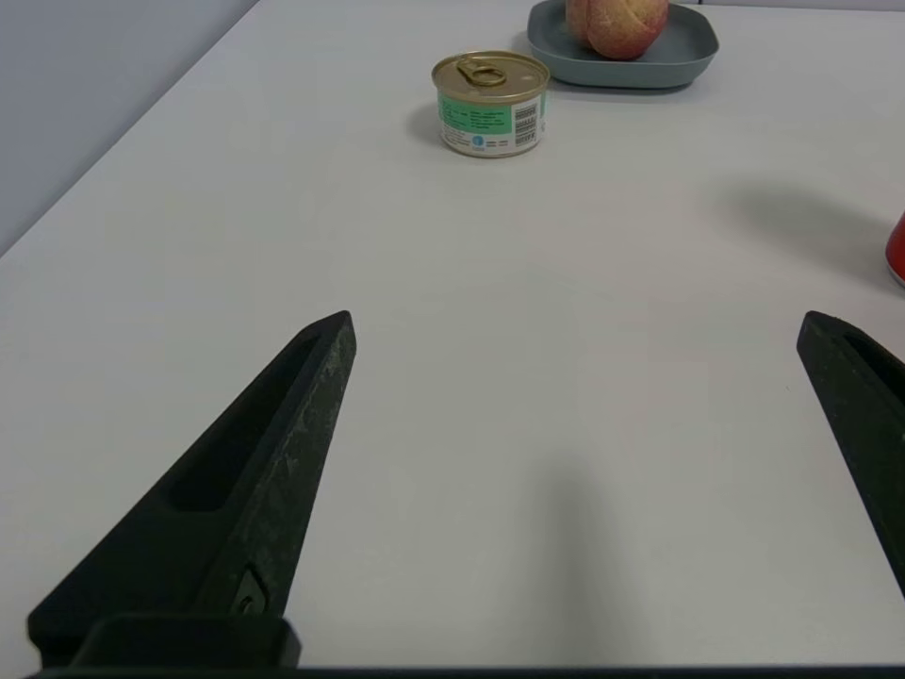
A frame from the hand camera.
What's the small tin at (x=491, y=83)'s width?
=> 58 mm
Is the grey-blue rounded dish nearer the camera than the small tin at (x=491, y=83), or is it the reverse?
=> the small tin
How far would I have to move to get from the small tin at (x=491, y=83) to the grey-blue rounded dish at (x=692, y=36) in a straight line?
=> 203 mm
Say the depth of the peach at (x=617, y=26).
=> 409 mm
